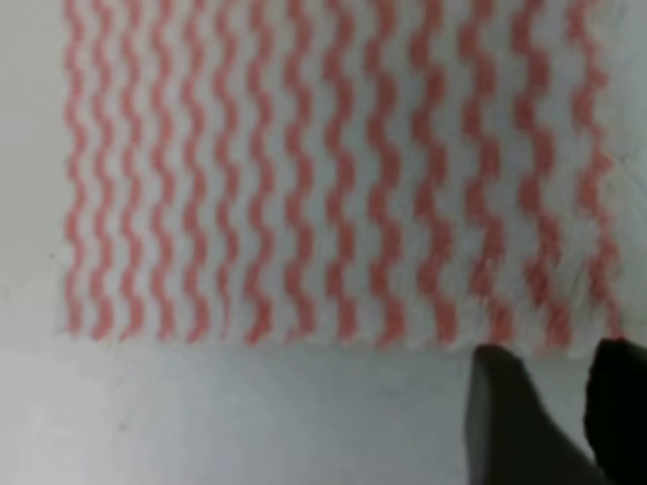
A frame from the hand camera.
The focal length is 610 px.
<question>what depth is the surface at 85,160 at
Report lengths in millimetres.</question>
<answer>244 millimeters.</answer>
<question>distance from camera to the surface at 174,369, in millimetres?</question>
<answer>Maybe 223 millimeters.</answer>
<question>State how much farther from the camera the surface at 15,148 is than the surface at 206,377. Report lengths in millimetres.</question>
<answer>51 millimeters.</answer>
<question>distance from the surface at 85,160 to the surface at 220,431, in millimetres?</question>
<answer>Close to 119 millimeters.</answer>
<question>Depth reading at the surface at 220,431, in millimetres?</question>
<answer>It's about 213 millimeters away.</answer>
